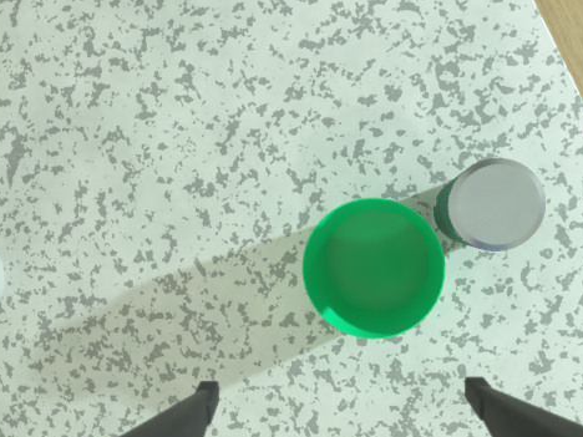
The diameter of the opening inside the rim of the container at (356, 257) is 9.6 cm.
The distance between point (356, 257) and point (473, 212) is 15.6 cm.
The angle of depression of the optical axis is 79 deg.
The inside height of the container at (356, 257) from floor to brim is 7.7 cm.
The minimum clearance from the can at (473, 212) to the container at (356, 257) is 0.8 cm.
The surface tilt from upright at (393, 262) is 90 deg.
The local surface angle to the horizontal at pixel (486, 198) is 0 deg.
